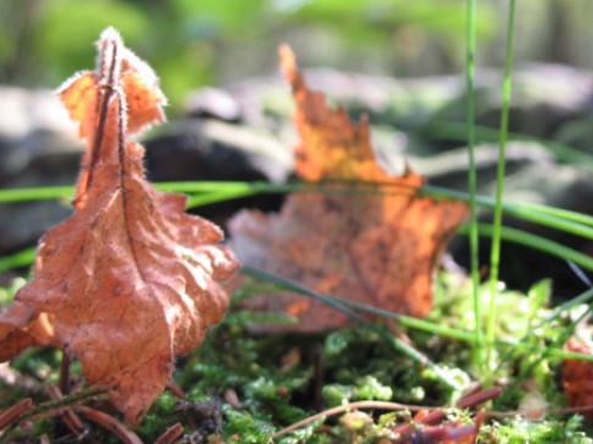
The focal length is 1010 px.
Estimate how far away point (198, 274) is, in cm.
11.7
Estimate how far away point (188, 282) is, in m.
0.116
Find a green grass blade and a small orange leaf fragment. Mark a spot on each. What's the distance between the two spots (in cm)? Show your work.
Green grass blade: pixel (469, 77), depth ≈ 12.9 cm
Small orange leaf fragment: pixel (117, 255), depth ≈ 11.5 cm
Gap across the image ≈ 4.7 cm
Depth gap = 12.9 - 11.5 = 1.4 cm
Distance = sqrt(gap across the image^2 + depth gap^2) = sqrt(4.7^2 + 1.4^2) = 4.9 cm
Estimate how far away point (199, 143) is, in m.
0.215
